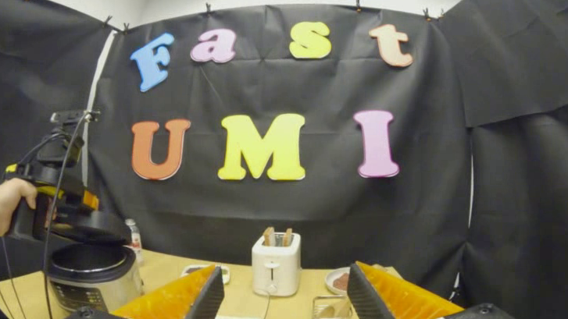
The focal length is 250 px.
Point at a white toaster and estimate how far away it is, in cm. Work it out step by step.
Location: (276, 264)
Endpoints: (251, 262), (300, 262)
Span in pixels = 300 - 251 = 49 px
Actual span ≈ 12.8 cm
Distance from the camera = focal length · actual span / span in pixels = 250 · 12.8 / 49 = 65.3 cm
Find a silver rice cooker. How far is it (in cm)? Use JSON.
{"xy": [94, 276], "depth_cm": 33.4}
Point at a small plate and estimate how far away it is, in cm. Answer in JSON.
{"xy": [338, 281], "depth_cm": 67.9}
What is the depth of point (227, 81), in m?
1.067
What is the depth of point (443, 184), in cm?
89.3
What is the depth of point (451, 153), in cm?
89.7
